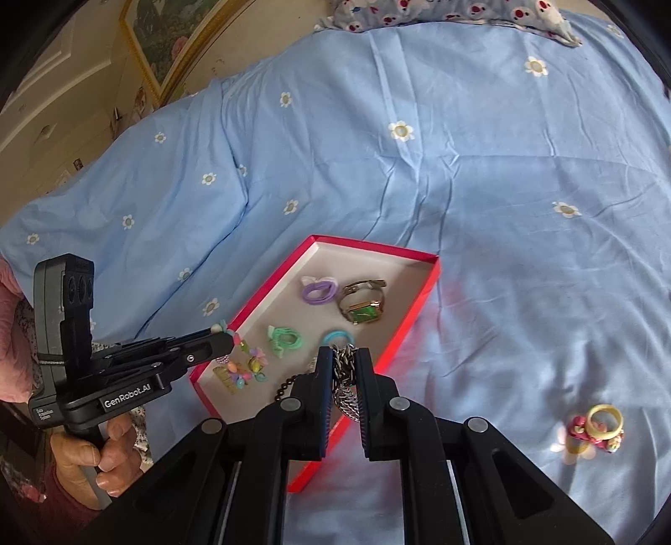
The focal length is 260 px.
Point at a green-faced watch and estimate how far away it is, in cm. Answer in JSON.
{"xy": [369, 311], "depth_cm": 27.4}
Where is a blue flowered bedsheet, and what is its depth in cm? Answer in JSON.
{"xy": [511, 154], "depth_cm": 32.8}
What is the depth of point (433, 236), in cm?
35.5
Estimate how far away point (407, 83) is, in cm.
37.5
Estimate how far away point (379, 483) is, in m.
0.157
